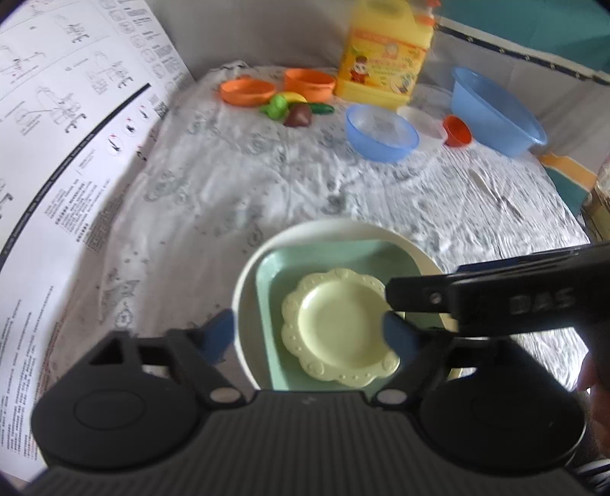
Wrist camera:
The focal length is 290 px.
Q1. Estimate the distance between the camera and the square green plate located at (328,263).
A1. Approx. 23.9 cm.

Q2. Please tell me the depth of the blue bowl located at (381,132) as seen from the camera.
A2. Approx. 39.1 cm.

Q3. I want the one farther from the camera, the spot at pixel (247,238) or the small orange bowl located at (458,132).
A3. The small orange bowl located at (458,132).

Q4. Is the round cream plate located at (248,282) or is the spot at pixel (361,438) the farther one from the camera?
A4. The round cream plate located at (248,282).

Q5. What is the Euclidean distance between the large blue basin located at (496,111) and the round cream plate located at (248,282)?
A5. Approx. 53.4 cm.

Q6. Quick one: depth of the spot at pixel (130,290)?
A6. Approx. 20.4 cm.

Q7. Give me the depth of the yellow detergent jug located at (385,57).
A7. Approx. 40.6 cm.

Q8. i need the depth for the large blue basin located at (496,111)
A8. Approx. 40.9 cm.

